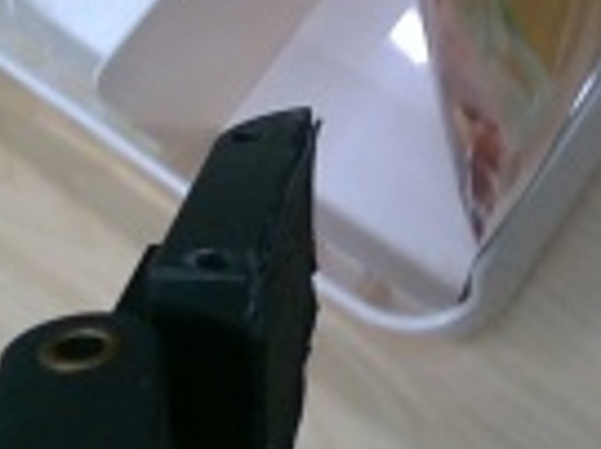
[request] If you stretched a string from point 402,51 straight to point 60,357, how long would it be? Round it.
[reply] 10 in
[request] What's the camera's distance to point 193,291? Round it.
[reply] 3 in
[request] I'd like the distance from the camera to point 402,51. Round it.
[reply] 12 in
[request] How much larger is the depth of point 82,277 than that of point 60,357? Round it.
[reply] 9 in
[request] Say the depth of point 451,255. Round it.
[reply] 11 in
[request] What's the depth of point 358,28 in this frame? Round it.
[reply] 12 in
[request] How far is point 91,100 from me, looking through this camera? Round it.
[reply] 13 in
